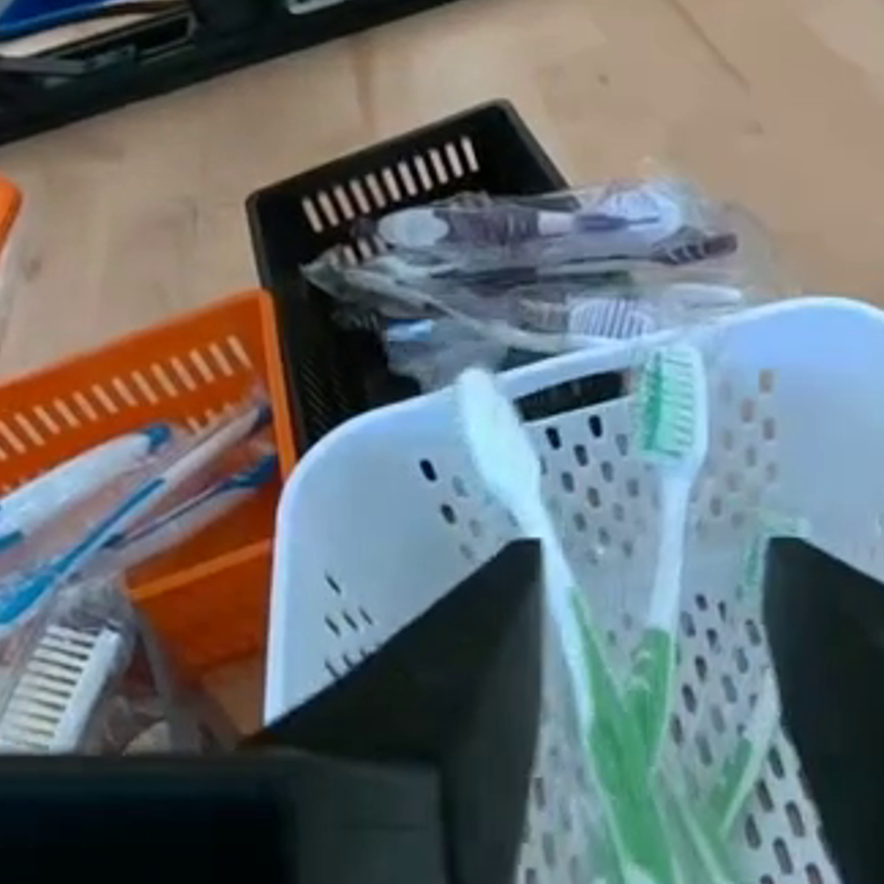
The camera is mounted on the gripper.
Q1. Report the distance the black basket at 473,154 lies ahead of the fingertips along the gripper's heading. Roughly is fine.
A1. 28cm.

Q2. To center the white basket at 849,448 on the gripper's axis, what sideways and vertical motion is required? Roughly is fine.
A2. Right: 6cm; down: 3cm.

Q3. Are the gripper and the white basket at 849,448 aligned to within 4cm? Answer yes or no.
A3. No.

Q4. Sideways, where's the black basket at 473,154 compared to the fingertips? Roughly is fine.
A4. Left: 5cm.

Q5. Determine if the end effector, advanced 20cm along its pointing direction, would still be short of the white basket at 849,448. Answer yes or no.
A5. No.

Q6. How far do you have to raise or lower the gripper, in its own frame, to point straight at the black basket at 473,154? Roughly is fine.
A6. Up: 3cm.

